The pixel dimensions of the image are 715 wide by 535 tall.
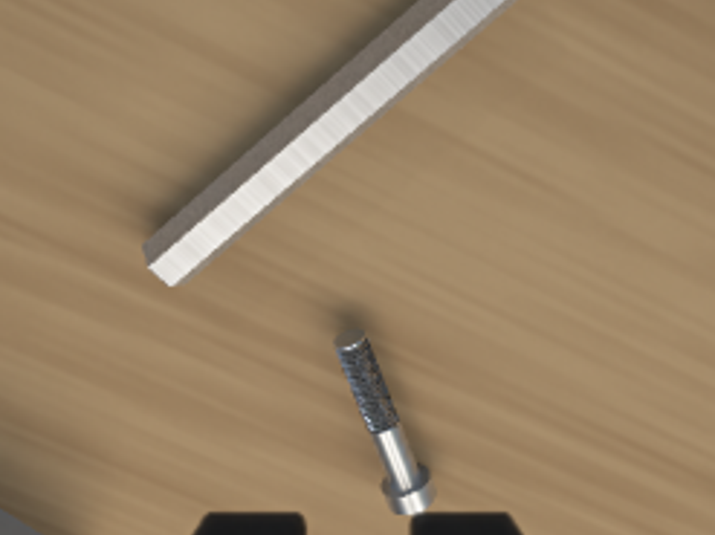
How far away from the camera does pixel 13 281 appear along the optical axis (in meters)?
0.23

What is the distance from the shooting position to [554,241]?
225mm

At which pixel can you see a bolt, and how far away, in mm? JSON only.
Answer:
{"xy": [383, 429], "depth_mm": 235}

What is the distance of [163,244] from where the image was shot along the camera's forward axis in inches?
8.66

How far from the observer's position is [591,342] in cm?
23.4

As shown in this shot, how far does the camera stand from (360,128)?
0.688 ft

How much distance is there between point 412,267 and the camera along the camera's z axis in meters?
0.23

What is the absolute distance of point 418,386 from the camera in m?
0.24

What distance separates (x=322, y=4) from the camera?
8.18 inches
